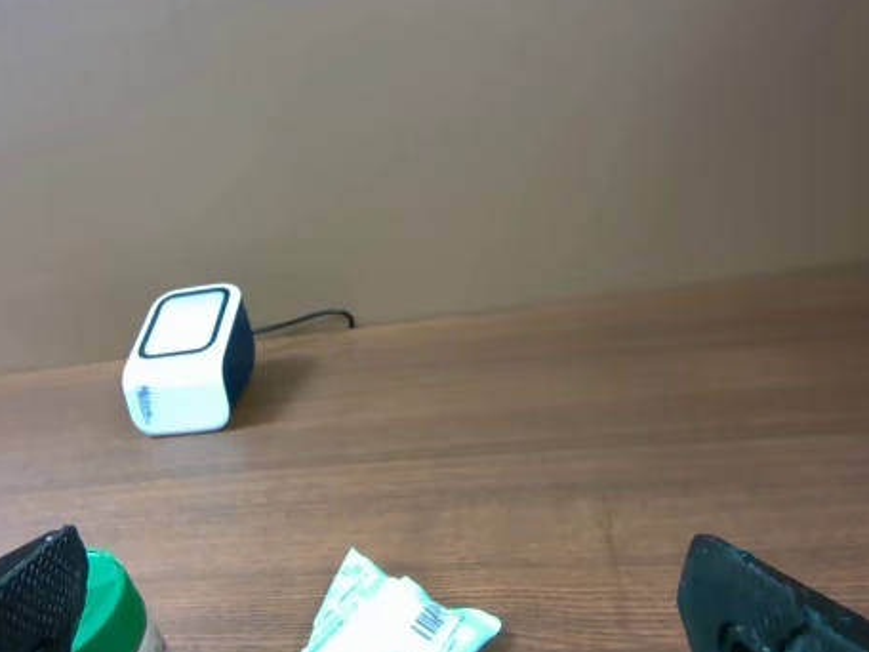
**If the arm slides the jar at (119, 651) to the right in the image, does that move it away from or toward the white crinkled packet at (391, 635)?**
Toward.

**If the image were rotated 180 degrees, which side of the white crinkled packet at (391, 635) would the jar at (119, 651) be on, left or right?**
Right.

